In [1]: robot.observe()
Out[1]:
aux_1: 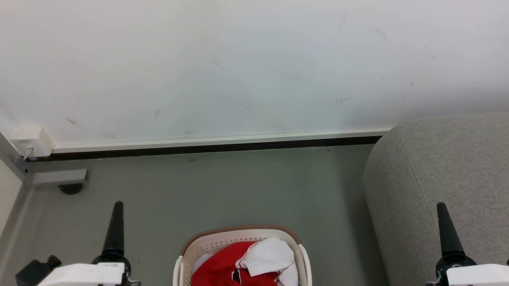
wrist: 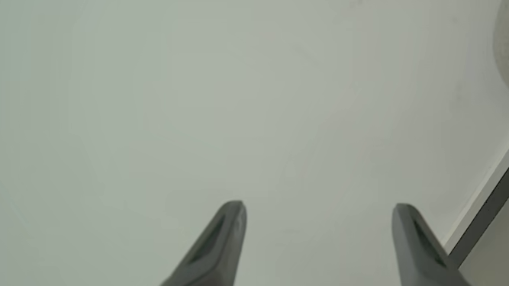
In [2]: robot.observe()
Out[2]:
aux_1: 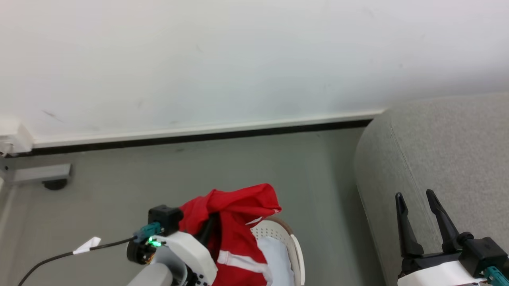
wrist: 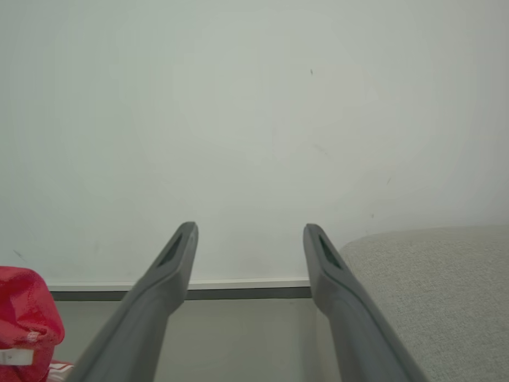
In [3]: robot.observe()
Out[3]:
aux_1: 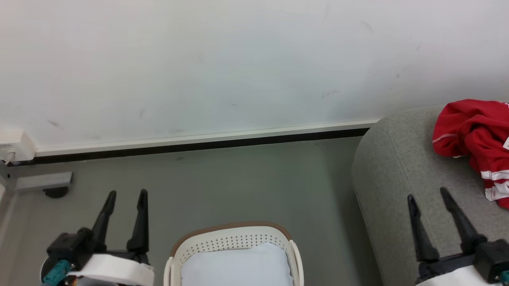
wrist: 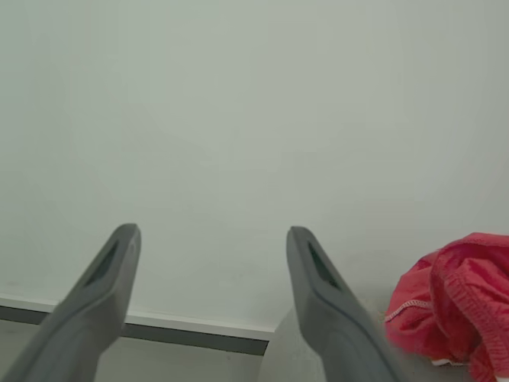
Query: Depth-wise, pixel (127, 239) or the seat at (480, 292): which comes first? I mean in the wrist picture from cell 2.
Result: seat at (480, 292)
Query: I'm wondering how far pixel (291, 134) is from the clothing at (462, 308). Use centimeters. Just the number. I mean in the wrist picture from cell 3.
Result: 43.8
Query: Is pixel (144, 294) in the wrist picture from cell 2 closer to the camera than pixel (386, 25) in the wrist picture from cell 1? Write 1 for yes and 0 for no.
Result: 1
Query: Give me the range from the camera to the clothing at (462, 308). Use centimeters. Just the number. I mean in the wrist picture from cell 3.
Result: 25.3
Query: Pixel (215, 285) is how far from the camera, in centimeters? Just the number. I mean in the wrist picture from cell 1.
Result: 8.3
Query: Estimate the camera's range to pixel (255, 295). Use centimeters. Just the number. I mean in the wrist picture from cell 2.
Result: 78.6
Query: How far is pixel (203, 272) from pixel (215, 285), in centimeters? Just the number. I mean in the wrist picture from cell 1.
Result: 0.4
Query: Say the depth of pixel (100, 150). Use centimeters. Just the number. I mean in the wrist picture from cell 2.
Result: 65.9
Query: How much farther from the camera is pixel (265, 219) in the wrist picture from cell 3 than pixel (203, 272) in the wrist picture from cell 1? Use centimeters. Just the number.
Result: 61.7
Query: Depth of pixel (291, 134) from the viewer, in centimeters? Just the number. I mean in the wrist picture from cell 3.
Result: 64.8
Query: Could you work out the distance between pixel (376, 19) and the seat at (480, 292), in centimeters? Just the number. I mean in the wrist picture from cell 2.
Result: 51.4
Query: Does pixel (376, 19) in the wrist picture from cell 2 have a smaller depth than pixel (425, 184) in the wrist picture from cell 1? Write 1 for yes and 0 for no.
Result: 1
